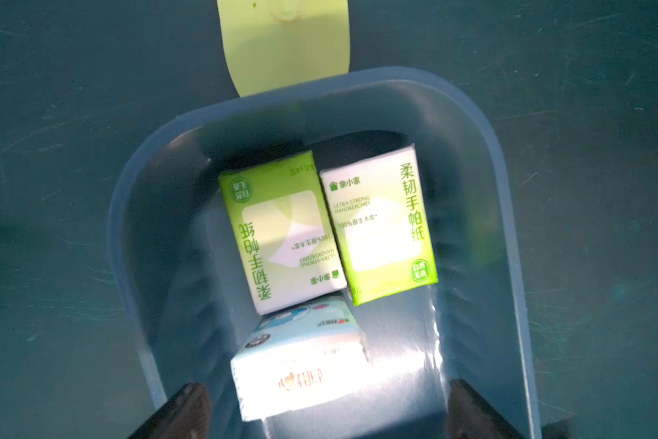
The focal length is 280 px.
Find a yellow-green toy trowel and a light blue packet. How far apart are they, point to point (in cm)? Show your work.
Yellow-green toy trowel: at (284, 21), depth ~ 15.1 cm
Light blue packet: at (301, 370), depth ~ 11.2 cm
Gap in the image plane ~ 15.8 cm
Depth gap = 15.1 - 11.2 = 3.9 cm
Total distance = sqrt(gap in the image plane**2 + depth gap**2) = sqrt(15.8**2 + 3.9**2) = 16.3 cm
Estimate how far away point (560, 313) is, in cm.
19.9
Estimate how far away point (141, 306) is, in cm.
11.7
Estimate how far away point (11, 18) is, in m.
0.150
